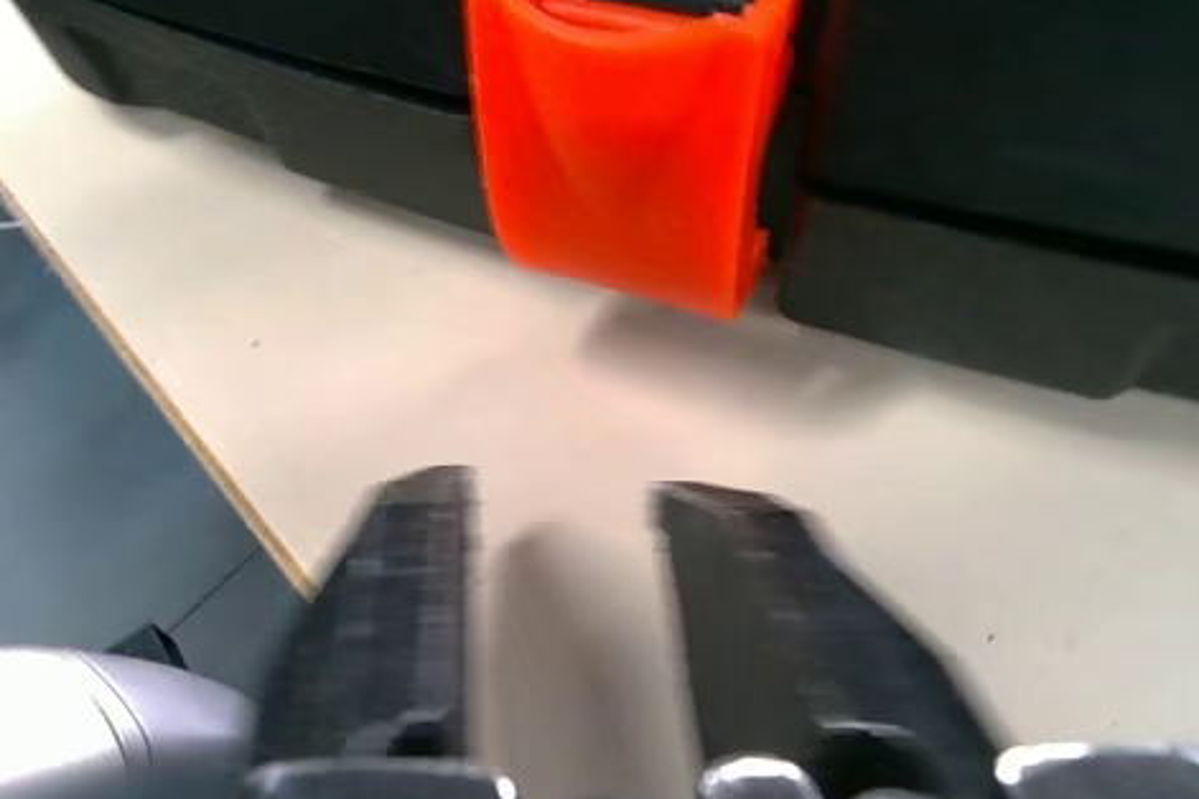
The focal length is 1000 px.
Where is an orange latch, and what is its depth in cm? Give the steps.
Location: (624, 118)
Opposite edges: (473, 101), (766, 140)
Size in the image = sqrt((766 - 473)^2 + (140 - 101)^2) = 296 px
Actual size: about 3.0 cm
Depth = focal length * actual size / size in the image = 1000 * 3.0 / 296 = 10.1 cm
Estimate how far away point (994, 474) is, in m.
0.112
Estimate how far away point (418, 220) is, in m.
0.155
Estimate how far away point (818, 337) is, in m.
0.128
